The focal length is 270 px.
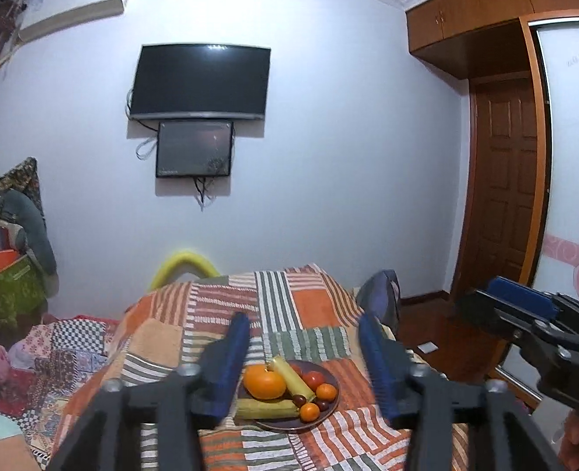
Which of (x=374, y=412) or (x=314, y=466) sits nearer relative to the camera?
(x=314, y=466)

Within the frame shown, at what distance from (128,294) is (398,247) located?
1.868 metres

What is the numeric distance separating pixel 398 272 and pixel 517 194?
1.152 m

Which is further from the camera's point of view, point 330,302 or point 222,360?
point 330,302

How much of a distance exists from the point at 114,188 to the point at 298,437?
142.5cm

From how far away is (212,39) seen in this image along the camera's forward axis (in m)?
1.197

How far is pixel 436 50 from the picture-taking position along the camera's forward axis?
1.394 metres

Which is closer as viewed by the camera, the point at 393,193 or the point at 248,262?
the point at 248,262

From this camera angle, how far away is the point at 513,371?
91.3cm

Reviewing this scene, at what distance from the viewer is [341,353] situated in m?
0.629

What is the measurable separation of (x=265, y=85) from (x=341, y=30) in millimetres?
734

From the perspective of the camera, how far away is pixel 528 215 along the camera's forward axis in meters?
1.354

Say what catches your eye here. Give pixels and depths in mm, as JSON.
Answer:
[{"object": "striped bed", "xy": [305, 305], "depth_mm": 773}, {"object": "big orange", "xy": [263, 381], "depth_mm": 391}, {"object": "dark plate", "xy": [330, 410], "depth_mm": 392}]

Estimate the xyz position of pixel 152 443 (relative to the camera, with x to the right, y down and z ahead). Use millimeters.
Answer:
(-232, 330, 297)

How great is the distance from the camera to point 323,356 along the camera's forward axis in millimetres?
614

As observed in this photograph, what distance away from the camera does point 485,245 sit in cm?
175.0

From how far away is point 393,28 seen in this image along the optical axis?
1.478 meters

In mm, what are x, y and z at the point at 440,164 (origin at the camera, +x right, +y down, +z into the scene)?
(1198, -585, 1867)
